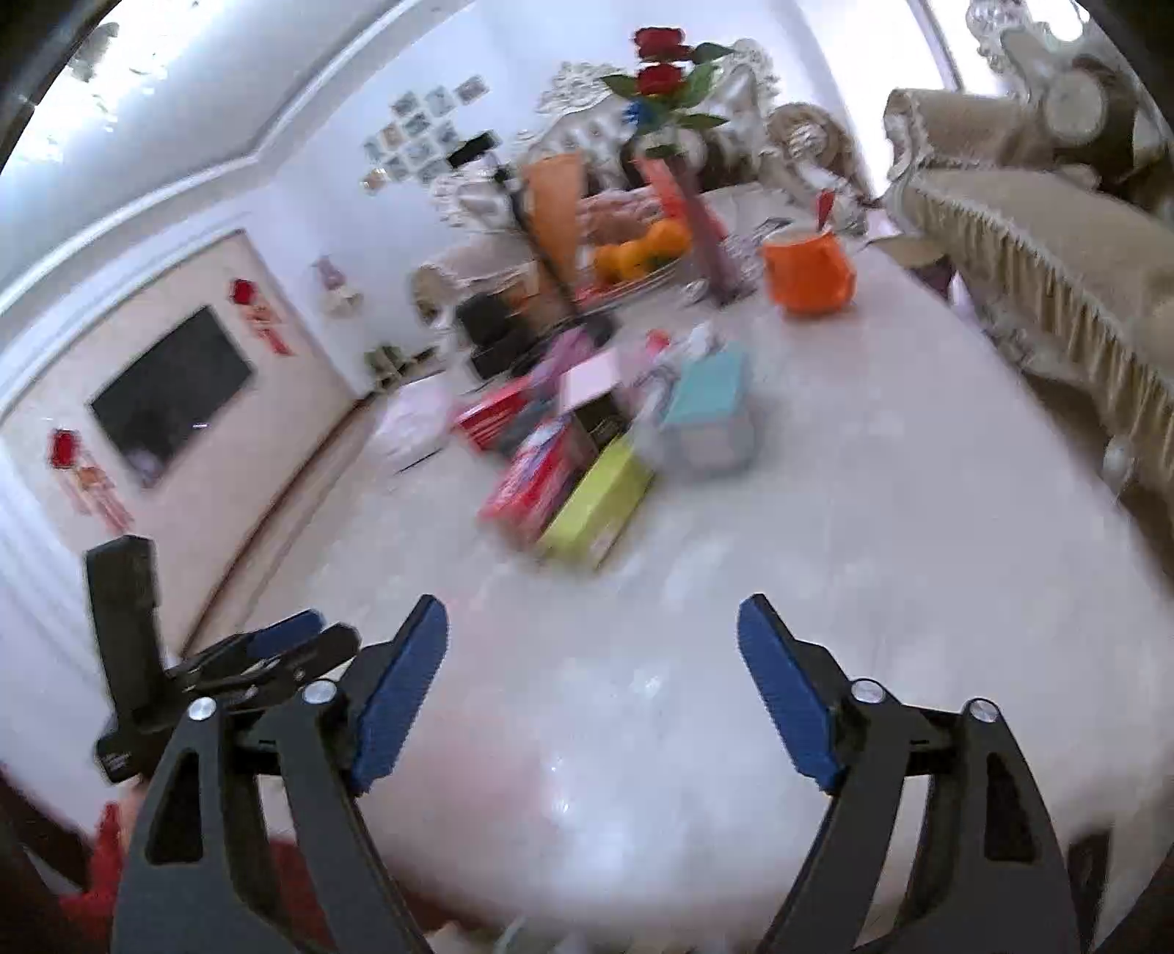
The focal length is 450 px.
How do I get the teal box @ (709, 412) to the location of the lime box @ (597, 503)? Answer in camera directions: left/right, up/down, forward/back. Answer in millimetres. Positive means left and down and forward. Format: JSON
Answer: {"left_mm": 70, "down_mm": 57, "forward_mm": 10}
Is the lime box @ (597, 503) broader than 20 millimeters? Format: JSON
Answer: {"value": true}
